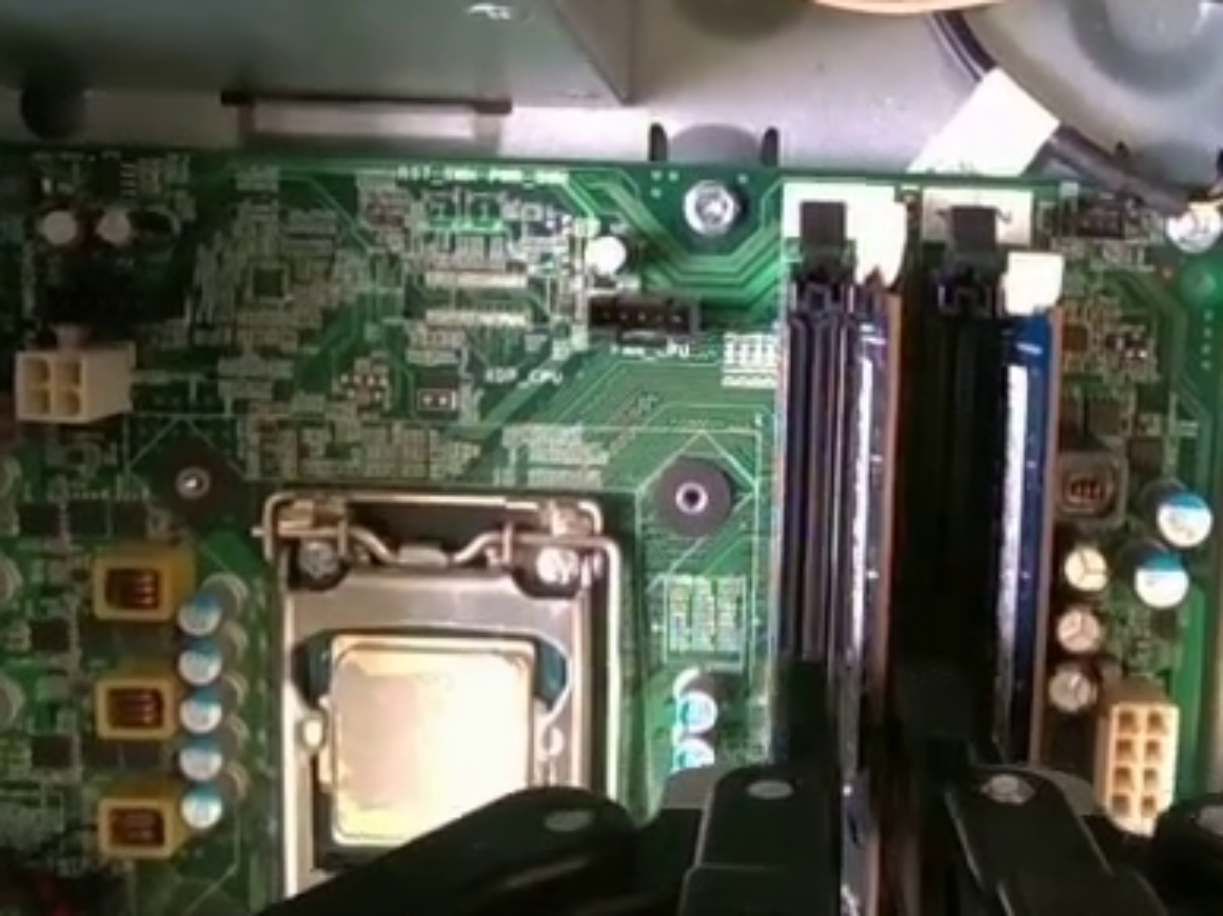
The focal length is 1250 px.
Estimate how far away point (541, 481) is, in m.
0.188
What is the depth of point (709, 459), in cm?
18.8
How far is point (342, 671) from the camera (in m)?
0.185
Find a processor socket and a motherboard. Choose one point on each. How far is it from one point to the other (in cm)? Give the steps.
Processor socket: at (453, 630), depth ≈ 18.6 cm
Motherboard: at (241, 513), depth ≈ 18.7 cm
Offset across the image ≈ 3.7 cm
Depth offset = 18.7 - 18.6 = 0.1 cm
Straight-line distance = sqrt(offset across the image^2 + depth offset^2) = sqrt(3.7^2 + 0.1^2) = 3.7 cm
